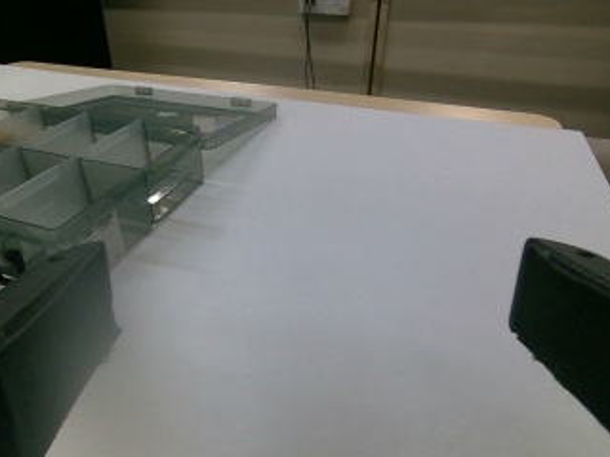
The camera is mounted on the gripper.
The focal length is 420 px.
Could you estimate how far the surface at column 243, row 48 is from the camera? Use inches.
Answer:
60.2
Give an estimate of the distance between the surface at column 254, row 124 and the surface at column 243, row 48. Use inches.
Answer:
52.1
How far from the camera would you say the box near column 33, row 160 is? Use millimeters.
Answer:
241
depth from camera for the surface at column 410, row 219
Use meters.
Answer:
0.260
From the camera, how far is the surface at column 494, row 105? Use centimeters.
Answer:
148.4
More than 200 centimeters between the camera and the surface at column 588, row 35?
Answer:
Nope.
